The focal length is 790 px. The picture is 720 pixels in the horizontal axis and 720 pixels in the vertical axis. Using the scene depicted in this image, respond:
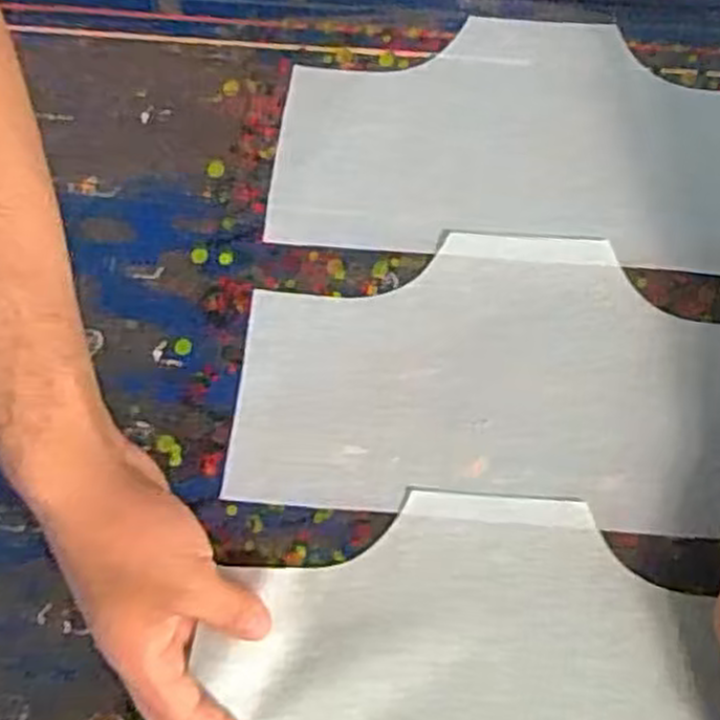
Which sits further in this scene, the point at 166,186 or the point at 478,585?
the point at 166,186

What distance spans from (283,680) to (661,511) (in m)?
0.221

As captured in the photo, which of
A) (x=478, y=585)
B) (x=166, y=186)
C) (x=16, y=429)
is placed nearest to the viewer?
(x=16, y=429)

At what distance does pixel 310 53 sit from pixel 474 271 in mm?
184

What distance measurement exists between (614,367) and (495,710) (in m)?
0.197

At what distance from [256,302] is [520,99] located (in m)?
0.210

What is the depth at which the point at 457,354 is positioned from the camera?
0.467 m

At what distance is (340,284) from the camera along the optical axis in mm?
484

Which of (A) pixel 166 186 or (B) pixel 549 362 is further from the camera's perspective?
(A) pixel 166 186

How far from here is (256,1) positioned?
52.6 cm

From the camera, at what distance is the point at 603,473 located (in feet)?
1.451

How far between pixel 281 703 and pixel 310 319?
20.5 cm

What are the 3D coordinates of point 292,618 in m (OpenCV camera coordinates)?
(-0.030, 0.134, 0.460)

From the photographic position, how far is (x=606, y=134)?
466 millimetres

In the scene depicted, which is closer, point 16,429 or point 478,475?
point 16,429

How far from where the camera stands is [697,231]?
17.65 inches

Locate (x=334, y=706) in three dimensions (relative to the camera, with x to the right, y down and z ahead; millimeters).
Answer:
(-7, 180, 460)

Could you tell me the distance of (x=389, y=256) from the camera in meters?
0.480

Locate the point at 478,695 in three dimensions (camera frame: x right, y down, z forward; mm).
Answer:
(70, 179, 455)

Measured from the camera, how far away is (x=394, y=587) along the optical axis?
464 mm

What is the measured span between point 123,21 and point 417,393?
0.313 m

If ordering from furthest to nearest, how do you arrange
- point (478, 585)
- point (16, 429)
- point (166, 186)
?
point (166, 186), point (478, 585), point (16, 429)

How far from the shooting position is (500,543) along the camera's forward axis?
455 mm
